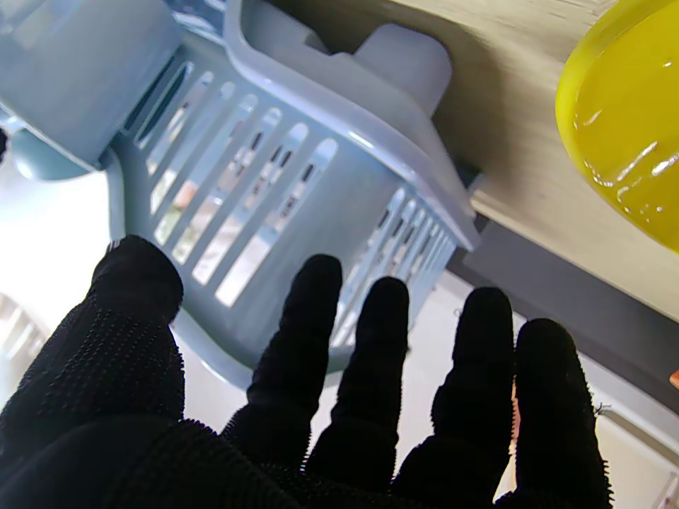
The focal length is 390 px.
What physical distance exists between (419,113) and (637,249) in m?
0.23

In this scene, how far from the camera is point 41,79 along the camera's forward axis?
0.20m

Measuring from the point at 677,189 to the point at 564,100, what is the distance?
4.8 cm

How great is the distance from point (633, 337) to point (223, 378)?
0.49 m

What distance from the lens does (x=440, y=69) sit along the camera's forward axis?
0.669 ft

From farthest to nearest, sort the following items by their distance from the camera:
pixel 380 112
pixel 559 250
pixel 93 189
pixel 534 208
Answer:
pixel 93 189
pixel 559 250
pixel 534 208
pixel 380 112

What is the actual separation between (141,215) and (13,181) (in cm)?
103.3

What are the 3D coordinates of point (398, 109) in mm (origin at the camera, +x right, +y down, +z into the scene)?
(28, -69, 188)

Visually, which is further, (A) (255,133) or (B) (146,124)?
(B) (146,124)

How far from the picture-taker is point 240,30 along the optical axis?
21.5cm

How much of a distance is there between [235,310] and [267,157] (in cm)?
8.3

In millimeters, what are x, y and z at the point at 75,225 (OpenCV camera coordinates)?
(-620, -69, 904)

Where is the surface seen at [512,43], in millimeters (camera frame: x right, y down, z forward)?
(73, -90, 165)

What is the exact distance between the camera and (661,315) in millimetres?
448

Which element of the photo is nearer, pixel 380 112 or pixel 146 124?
pixel 380 112

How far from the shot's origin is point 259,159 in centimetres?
21.0

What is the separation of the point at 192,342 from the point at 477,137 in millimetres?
240

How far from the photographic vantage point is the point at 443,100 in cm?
26.4

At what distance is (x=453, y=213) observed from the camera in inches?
10.13

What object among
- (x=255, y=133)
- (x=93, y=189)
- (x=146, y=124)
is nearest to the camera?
(x=255, y=133)

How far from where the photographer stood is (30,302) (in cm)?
94.1

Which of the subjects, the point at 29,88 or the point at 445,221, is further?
the point at 445,221

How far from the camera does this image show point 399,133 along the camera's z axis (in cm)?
17.5
